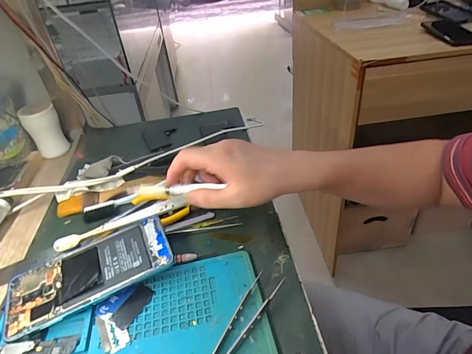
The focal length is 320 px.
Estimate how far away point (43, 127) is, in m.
0.52
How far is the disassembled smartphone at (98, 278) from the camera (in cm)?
32.4
